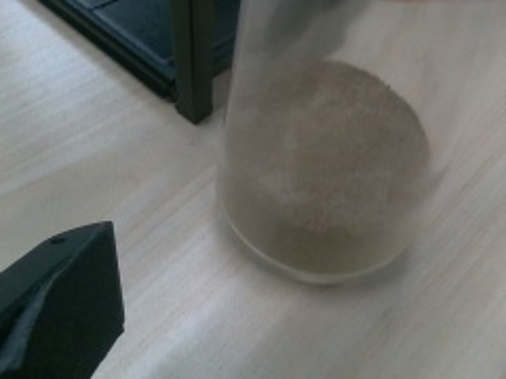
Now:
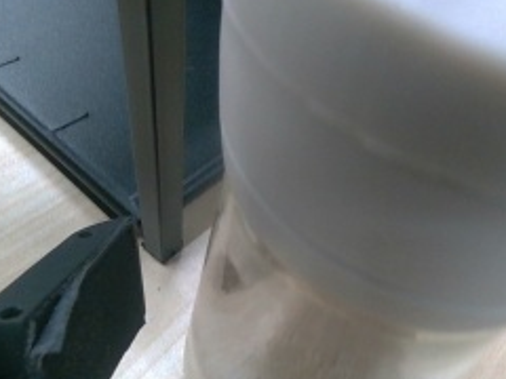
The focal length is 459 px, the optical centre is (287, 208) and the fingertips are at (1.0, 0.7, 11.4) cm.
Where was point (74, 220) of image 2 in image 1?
[113, 89]
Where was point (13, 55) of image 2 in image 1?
out of view
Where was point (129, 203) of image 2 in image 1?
[164, 67]
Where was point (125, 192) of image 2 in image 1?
[160, 58]
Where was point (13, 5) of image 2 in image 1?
out of view
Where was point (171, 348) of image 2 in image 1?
[203, 190]
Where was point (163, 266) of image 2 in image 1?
[195, 126]
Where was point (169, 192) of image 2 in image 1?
[202, 57]
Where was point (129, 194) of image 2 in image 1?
[164, 59]
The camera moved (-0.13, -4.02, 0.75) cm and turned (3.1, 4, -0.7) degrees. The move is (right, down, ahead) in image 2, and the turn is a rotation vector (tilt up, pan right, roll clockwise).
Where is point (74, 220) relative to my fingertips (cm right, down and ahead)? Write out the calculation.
Match in image 1: (113, 89)
Lens distortion: small
Without the rotation = (113, 89) rotated by (-3.1, -4, 0.7) degrees = (79, 110)
Disparity in y = 110 − 220 = -110 px
Pixels from centre = 110 − 208 = -98 px
Depth = (focal length × move down − pixels from centre × move ahead) / disparity = (459 × (-4.02) − (-98) × 0.75) / (-110) = (-1845.18 − (-73.5)) / (-110) = -1771.68 / (-110) = 16.1 cm
Right of the camera = (x − centre x) × depth / focal length = (74 − 287) × 16.1 / 459 = -7.5 cm
Down from the camera = (y − centre y) × depth / focal length = (220 − 208) × 16.1 / 459 = 0.4 cm
From the fingertips = (right, down, depth) − fingertips = (-7.5, 0.4, 16.1) − (1.0, 0.7, 11.4) = (-8.5, -0.3, 4.7) cm
Is that point where the fingertips would close? no
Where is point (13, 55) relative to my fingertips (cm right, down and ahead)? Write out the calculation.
Match in image 1: out of view, so can't triangulate
Estimated depth ≈ 19.0 cm
Right of the camera = (x − centre x) × depth / focal length = (13 − 287) × 19.0 / 459 = -11.3 cm
Down from the camera = (y − centre y) × depth / focal length = (55 − 208) × 19.0 / 459 = -6.3 cm
From the fingertips = (right, down, depth) − fingertips = (-11.3, -6.3, 19.0) − (1.0, 0.7, 11.4) = (-12.3, -7.0, 7.6) cm
Is that point where the fingertips would close? no
